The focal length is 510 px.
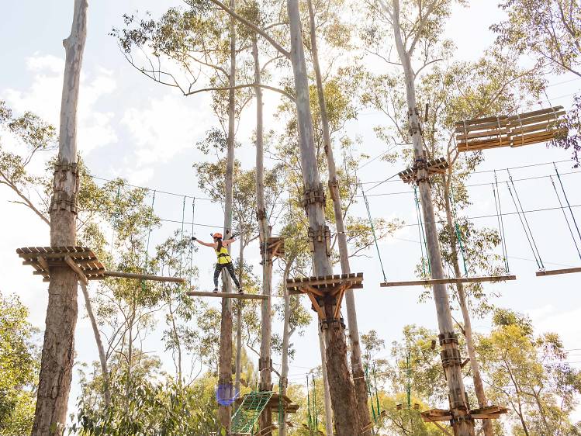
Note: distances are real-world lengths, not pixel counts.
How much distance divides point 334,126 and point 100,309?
10453 millimetres

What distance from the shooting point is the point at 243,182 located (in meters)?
20.2

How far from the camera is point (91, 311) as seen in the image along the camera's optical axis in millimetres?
14582

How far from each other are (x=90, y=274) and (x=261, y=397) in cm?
550

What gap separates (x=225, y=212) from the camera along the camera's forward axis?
1244 cm

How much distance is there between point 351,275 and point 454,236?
8905mm

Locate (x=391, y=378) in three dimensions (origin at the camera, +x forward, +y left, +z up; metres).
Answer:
(25.86, -5.09, -8.09)

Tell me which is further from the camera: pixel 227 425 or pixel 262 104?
pixel 262 104

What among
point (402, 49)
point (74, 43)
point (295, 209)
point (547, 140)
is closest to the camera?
point (74, 43)

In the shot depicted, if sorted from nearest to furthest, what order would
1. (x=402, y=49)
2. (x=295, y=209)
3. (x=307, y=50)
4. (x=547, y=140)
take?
(x=547, y=140)
(x=402, y=49)
(x=307, y=50)
(x=295, y=209)

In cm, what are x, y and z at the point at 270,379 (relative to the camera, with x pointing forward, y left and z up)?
(1167, 46, -369)

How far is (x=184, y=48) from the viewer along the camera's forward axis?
14.0 metres

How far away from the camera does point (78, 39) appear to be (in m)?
7.83

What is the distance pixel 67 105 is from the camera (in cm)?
738

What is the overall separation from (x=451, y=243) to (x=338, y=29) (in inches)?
297

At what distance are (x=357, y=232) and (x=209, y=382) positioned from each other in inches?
446

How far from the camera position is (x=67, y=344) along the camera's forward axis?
20.4 feet

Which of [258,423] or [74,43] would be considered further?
[258,423]

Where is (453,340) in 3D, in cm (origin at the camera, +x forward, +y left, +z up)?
(945, -301, -227)

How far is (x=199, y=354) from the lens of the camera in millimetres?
21450

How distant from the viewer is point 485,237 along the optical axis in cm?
1511

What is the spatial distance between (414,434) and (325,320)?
604 inches

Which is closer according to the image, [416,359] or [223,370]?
[223,370]
